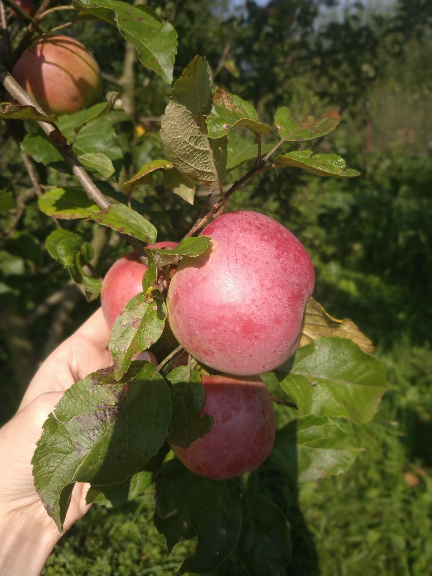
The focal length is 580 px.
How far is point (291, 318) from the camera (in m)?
0.29
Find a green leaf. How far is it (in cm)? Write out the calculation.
Location: (100, 433)
Edge pixels: (38, 492), (160, 376)
Size in pixels = sqrt((160 - 38)^2 + (492 - 376)^2) = 168 px
Real size: about 8.2 cm
Depth = focal length * real size / size in pixels = 580 * 8.2 / 168 = 28.3 cm
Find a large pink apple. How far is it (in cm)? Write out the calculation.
Location: (241, 295)
Edge pixels: (216, 368), (269, 217)
Size in pixels = sqrt((269 - 216)^2 + (368 - 217)^2) = 160 px
Real size: about 8.0 cm
Depth = focal length * real size / size in pixels = 580 * 8.0 / 160 = 29.0 cm
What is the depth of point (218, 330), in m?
0.28
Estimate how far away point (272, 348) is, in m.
0.29
